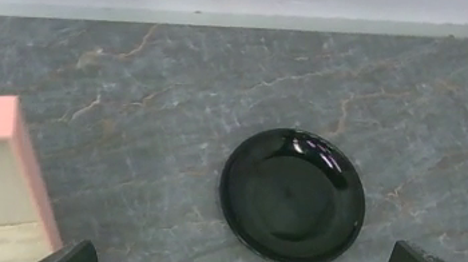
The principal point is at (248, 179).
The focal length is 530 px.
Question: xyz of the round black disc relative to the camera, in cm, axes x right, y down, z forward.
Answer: (4.5, 1.6, 54.4)

